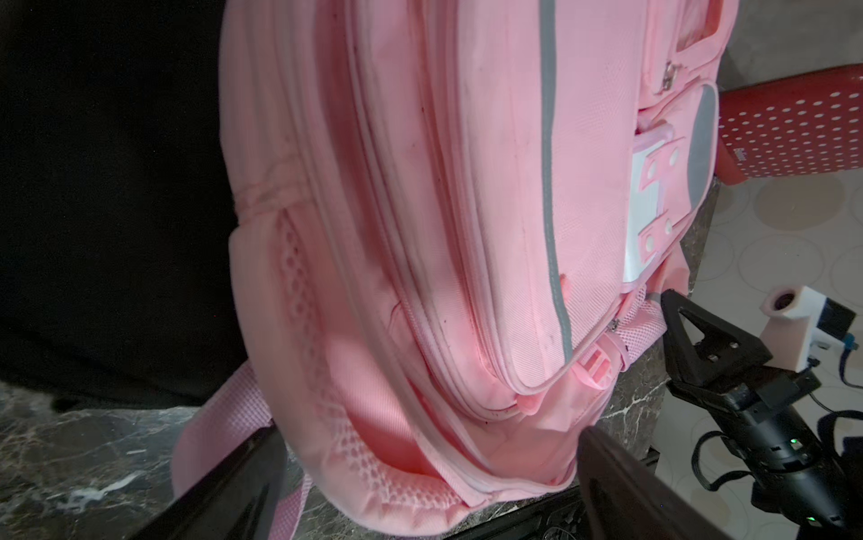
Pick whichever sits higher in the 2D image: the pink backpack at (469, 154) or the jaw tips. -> the pink backpack at (469, 154)
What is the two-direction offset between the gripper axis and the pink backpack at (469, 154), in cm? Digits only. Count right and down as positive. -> (1.3, -7.5)
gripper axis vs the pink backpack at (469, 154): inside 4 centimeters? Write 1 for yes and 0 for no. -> 0
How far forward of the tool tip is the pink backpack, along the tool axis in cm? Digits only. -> 3.7
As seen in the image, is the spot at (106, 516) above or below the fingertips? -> below
